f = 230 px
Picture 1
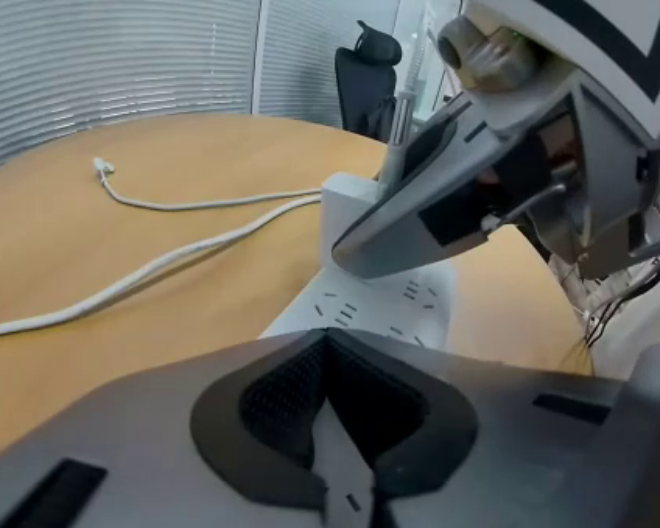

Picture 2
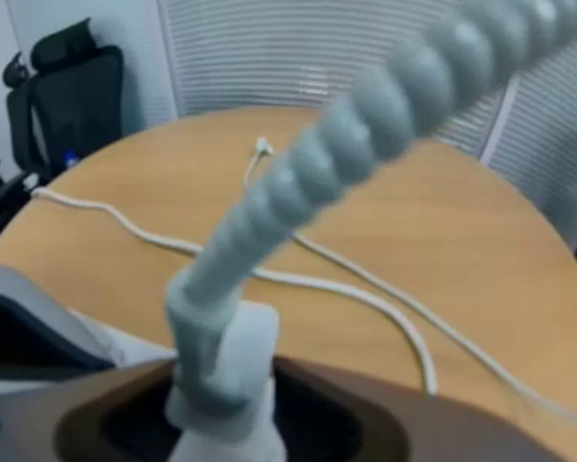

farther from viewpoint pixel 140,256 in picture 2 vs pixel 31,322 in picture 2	Pixel 140,256 in picture 2
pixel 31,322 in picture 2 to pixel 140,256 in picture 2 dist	5.3 inches
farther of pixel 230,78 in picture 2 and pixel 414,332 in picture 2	Pixel 230,78 in picture 2
